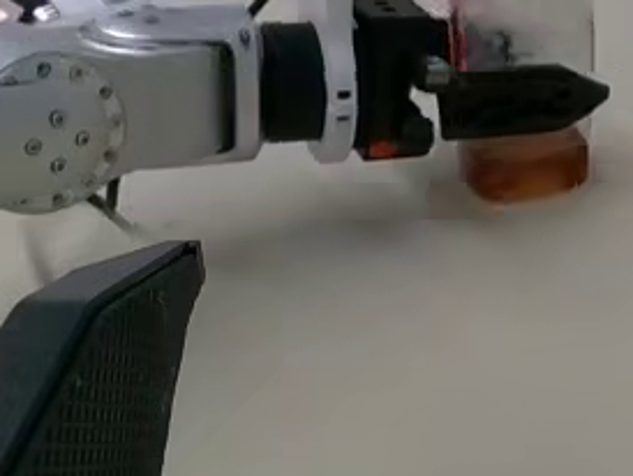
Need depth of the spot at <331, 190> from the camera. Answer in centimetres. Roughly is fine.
41 cm
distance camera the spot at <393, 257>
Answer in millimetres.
362 mm
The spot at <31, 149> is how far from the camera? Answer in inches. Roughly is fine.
12 in
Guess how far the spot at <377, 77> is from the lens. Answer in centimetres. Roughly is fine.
34 cm
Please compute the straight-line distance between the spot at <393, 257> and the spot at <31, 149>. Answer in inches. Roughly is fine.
6 in
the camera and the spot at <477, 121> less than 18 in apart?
yes
